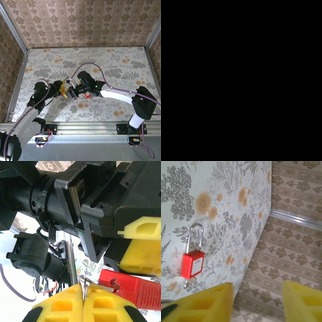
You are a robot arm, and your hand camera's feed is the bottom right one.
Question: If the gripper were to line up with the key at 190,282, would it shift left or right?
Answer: Left.

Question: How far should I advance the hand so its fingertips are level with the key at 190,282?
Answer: 138 mm.

